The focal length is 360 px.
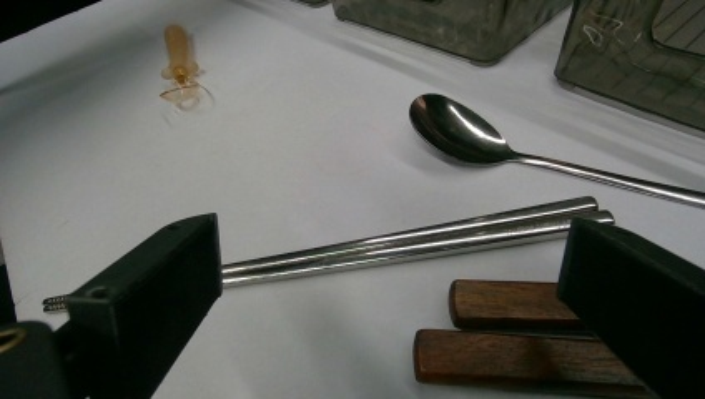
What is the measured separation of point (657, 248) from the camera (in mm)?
69

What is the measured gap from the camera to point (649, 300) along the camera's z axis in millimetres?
64

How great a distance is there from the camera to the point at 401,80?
22.0 cm

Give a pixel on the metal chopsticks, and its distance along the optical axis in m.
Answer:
(416, 241), 0.145 m

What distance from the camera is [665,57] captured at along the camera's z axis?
5.80 inches

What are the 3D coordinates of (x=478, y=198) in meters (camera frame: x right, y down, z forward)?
(0.054, 0.000, 0.154)

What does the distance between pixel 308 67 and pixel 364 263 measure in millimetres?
165

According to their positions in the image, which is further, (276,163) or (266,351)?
(276,163)

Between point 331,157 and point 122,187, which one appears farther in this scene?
point 122,187

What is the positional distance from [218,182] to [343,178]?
7.0 cm

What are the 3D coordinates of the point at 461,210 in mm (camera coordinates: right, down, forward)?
(46, 5, 152)

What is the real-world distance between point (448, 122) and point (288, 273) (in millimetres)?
98

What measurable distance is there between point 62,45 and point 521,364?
505 millimetres

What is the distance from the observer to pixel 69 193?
8.54 inches

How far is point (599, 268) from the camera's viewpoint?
0.07m

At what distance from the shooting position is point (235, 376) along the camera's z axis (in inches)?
4.99

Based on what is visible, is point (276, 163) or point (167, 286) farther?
point (276, 163)

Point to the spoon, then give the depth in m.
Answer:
[453, 127], 0.166 m

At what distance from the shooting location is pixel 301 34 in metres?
0.29
